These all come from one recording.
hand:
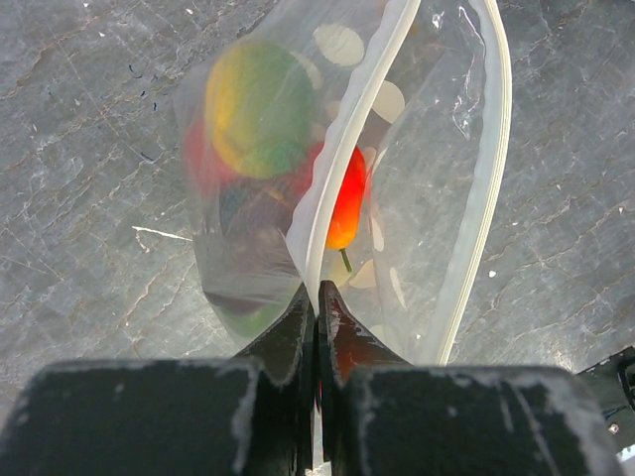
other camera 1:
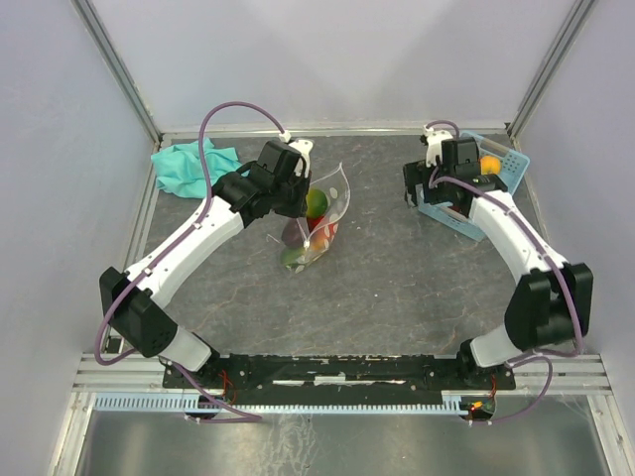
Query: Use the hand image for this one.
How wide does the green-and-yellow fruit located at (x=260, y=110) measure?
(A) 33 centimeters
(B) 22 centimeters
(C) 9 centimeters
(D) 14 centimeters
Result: C
